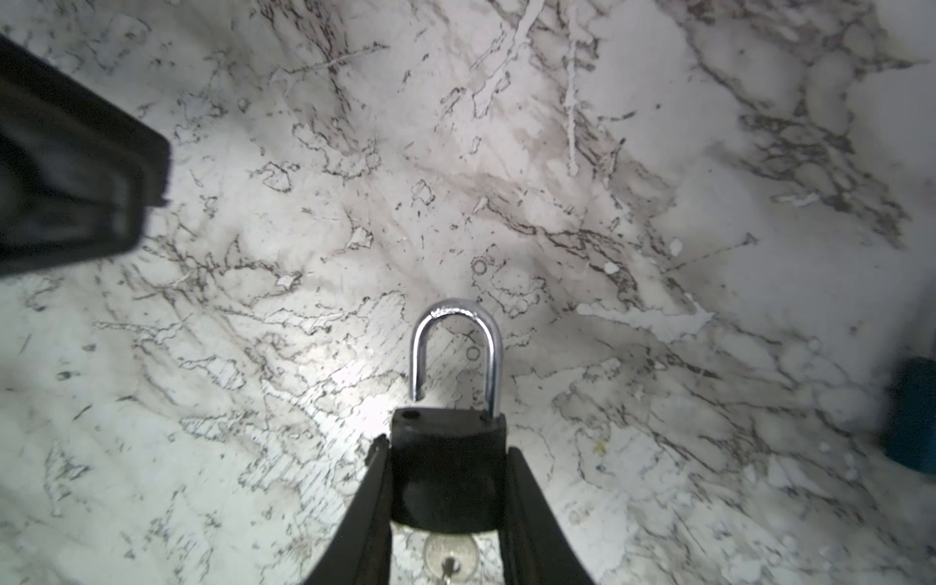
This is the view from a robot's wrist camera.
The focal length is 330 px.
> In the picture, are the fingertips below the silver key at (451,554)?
no
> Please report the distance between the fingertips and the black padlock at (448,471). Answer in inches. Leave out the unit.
0.4
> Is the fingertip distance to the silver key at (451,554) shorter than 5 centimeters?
yes
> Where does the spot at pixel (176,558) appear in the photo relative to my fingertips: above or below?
below
